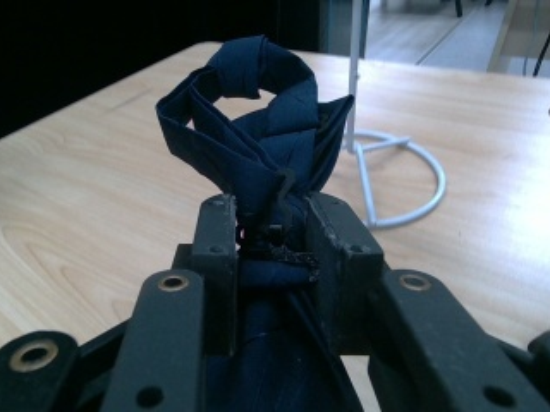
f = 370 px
1. In three-dimensional space, how far apart are the surface at (525, 86) and the surface at (131, 309)?
A: 225 centimeters
B: 46 centimeters
C: 78 centimeters
D: 133 centimeters
B
2. how far is the surface at (311, 306) from the surface at (243, 364) in real life
Give it in centimeters. Round it.
2 centimeters
3. For this image, is the camera closer to the surface at (193, 21) or not, when compared with the surface at (525, 86)?
A: Yes
B: No
B
